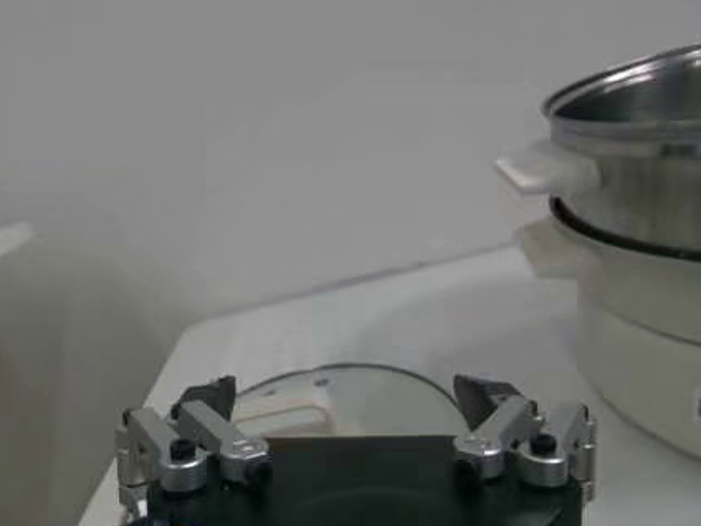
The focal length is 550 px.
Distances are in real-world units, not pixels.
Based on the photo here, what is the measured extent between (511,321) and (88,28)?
0.595 metres

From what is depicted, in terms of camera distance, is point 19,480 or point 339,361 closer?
point 339,361

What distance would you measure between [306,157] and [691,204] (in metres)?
0.485

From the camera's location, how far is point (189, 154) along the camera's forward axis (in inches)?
27.19

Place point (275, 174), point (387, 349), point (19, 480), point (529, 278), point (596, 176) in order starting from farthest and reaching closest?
point (19, 480), point (275, 174), point (529, 278), point (387, 349), point (596, 176)

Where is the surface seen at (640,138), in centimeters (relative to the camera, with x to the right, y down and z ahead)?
(14.8, -6.4, 28.8)

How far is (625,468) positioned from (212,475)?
0.304 metres

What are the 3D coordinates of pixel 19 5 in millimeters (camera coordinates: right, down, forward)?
(-402, -311, 629)

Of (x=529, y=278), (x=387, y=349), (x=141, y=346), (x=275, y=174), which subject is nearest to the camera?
(x=387, y=349)

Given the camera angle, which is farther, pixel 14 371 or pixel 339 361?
pixel 14 371

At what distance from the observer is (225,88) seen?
2.181 ft

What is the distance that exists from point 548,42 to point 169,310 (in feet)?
1.961

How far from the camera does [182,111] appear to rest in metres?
0.673

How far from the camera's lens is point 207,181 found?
27.65 inches

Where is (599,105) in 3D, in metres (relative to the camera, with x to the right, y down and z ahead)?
(0.193, -0.123, 0.438)

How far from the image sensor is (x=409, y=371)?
0.517 metres

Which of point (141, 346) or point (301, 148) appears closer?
point (301, 148)

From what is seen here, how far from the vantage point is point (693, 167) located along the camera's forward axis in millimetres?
271

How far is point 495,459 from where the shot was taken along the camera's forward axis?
0.155 metres

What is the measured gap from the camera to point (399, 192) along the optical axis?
711mm

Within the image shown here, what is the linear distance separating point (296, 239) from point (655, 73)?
0.437 meters

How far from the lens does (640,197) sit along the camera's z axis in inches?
11.78

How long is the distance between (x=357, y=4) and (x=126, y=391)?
24.79 inches
